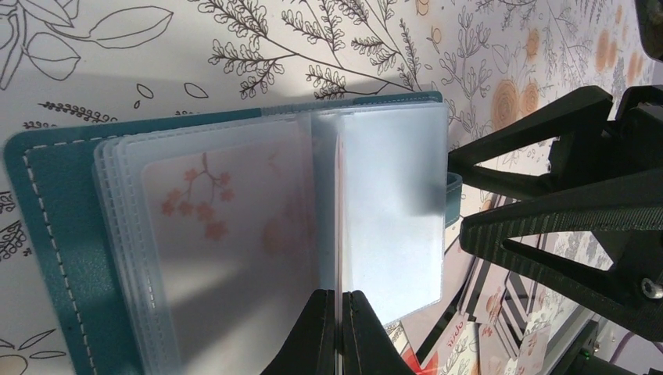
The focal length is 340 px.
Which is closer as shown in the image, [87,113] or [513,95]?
[87,113]

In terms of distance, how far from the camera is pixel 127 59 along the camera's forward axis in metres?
0.084

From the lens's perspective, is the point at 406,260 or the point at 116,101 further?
the point at 406,260

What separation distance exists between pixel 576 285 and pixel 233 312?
12.7cm

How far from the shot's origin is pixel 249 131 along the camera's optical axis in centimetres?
9.8

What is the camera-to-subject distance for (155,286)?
9.1cm

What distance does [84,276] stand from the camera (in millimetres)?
84

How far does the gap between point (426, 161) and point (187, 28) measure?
3.82 inches

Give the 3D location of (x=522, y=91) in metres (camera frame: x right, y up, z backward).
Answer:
(0.132, 0.066, -0.234)

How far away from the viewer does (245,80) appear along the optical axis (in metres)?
0.105

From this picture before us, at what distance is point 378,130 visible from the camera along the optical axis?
0.408ft

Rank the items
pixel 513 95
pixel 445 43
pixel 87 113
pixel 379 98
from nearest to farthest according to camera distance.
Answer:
pixel 87 113 → pixel 379 98 → pixel 445 43 → pixel 513 95

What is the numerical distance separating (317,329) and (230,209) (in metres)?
0.047

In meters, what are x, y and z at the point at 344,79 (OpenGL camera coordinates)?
(0.004, 0.041, -0.130)

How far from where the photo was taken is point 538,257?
133 millimetres

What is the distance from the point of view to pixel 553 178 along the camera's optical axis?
17.7cm

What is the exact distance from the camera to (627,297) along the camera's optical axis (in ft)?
0.410

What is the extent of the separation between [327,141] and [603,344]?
602 mm

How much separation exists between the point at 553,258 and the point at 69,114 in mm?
167

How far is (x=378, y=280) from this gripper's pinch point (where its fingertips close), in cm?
4.7

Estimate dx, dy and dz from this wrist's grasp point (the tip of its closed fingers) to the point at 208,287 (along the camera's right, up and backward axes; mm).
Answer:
(-39, 4, -4)

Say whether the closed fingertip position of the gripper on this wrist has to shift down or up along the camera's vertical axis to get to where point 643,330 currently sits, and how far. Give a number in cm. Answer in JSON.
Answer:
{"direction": "down", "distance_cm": 1.8}

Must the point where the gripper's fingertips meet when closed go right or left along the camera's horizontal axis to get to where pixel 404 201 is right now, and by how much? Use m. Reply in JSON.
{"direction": "right", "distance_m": 0.027}

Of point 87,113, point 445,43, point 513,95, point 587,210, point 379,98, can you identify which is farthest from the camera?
point 513,95

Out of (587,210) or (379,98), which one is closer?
(587,210)

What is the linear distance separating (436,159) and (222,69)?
3.54 inches

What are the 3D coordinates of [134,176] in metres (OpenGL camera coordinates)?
(-0.049, 0.002, -0.082)
